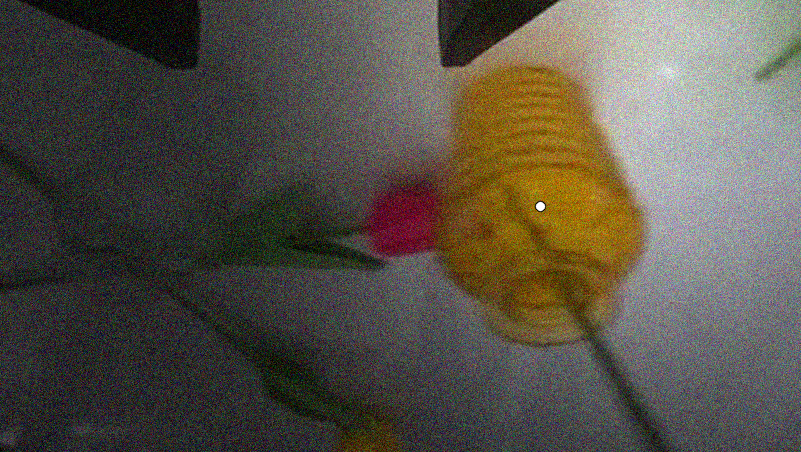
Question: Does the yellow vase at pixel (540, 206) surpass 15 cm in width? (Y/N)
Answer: N

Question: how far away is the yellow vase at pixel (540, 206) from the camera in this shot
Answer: approx. 21.4 cm

